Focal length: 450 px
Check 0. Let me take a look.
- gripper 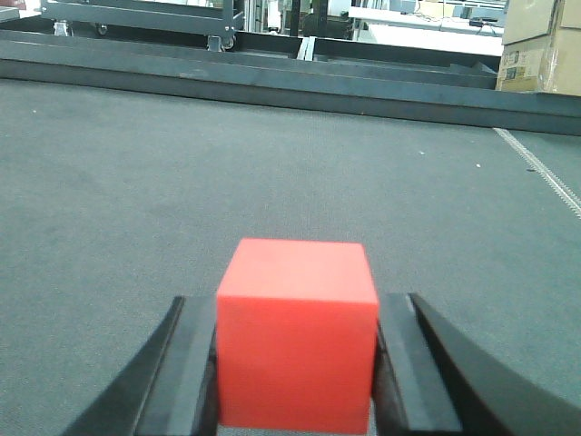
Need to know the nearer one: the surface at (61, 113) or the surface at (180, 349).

the surface at (180, 349)

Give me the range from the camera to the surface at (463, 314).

~17.1in

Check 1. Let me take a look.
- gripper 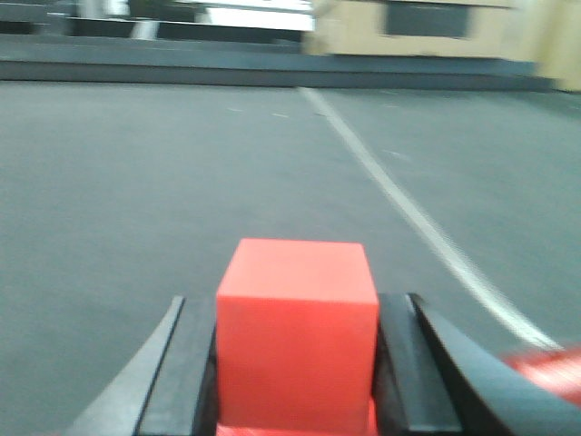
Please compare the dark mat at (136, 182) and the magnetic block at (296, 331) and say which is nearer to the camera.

the magnetic block

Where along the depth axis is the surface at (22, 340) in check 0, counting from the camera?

~14.4in

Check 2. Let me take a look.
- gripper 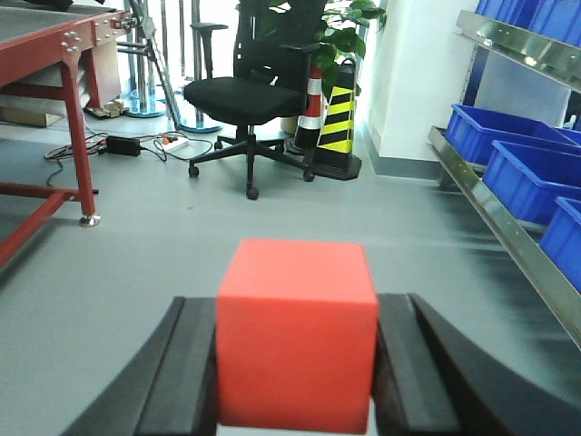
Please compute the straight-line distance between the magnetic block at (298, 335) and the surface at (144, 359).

~1.2in

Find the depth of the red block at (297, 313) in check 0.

~3.5in

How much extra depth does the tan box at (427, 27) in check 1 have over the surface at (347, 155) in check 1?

~14.6in

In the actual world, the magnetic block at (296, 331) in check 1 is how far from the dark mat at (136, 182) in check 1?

~23.1in

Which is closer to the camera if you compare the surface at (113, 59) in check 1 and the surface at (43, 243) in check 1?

the surface at (43, 243) in check 1

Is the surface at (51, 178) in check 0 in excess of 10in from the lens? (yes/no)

yes

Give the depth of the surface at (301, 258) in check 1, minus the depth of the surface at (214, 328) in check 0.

0.9in

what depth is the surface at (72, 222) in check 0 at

~20.4in

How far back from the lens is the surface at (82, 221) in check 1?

~21.2in

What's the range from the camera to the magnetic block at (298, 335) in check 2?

~3.5in

